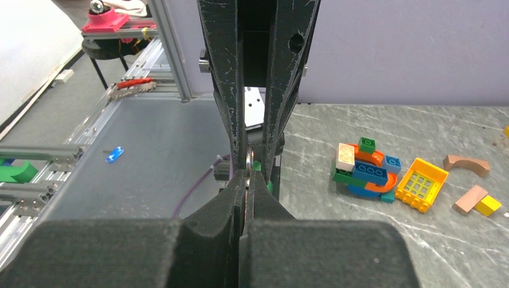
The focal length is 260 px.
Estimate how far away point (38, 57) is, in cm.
231.3
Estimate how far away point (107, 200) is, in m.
0.561
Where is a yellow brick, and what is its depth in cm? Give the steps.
Position in the image: (488, 205)
Endpoints: (480, 212), (495, 199)
Apparent span = sqrt((495 - 480)^2 + (212 - 199)^2) = 20 px
Physical span: about 3.5 cm
Depth = focal length * physical span / apparent span = 260 * 3.5 / 20 = 45.5 cm
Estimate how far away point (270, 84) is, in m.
0.142
